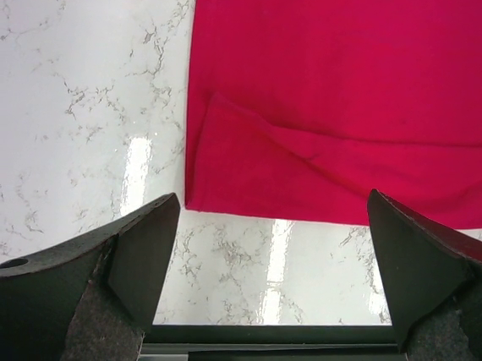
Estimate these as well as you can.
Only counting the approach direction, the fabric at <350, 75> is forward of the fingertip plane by 22.4 cm.
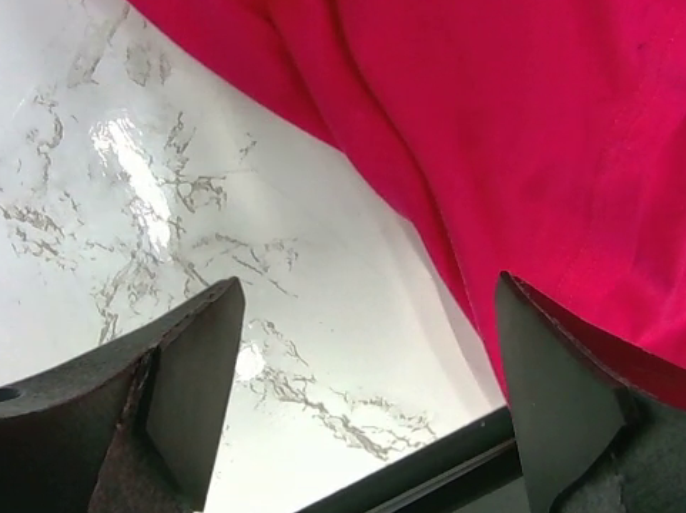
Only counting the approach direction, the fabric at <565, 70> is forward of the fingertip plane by 7.9 cm.
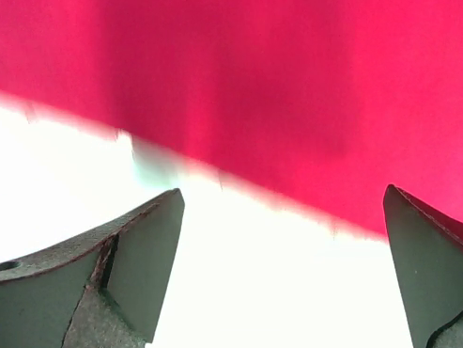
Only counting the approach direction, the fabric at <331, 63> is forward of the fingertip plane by 3.6 cm.
